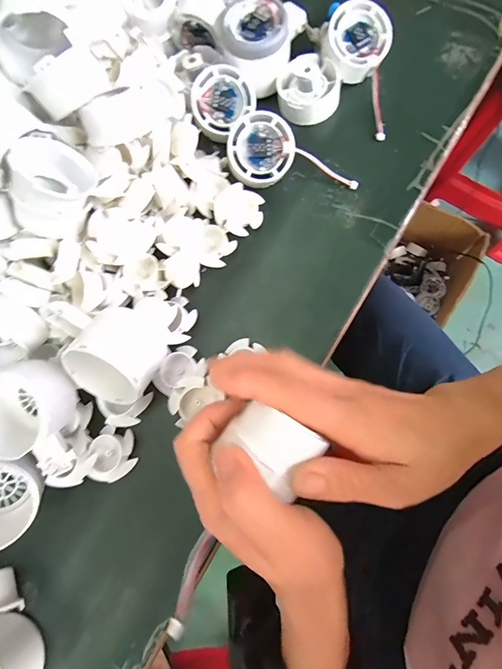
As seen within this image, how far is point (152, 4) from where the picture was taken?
333 millimetres

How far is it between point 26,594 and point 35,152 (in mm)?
321

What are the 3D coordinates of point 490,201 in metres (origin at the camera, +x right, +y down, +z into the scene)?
(0.604, -0.337, 0.896)

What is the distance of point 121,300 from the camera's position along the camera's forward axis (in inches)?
11.35

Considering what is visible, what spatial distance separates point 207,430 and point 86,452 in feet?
0.408

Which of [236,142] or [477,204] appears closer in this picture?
[236,142]

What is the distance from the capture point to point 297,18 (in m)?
0.323

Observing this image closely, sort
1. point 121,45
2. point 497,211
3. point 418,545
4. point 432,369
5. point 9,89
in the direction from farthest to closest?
point 497,211, point 432,369, point 418,545, point 121,45, point 9,89

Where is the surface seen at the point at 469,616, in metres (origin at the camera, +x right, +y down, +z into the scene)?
(0.140, 0.180, 0.227)

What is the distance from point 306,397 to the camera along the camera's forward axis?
188mm

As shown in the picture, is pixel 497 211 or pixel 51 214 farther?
pixel 497 211

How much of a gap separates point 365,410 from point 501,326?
1080 millimetres

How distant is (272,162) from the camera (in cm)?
30.0

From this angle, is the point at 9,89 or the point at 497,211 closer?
the point at 9,89

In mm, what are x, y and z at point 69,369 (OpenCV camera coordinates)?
(-131, 26, 256)

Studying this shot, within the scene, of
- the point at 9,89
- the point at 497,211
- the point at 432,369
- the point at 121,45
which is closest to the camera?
the point at 9,89

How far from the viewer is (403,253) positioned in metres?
0.947

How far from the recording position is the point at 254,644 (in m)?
0.219

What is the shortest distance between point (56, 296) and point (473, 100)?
398mm

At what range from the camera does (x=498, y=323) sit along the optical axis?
3.378 feet

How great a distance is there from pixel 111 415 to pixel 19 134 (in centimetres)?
20.8

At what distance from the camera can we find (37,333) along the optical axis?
27.3 centimetres

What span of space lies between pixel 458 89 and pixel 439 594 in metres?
0.433
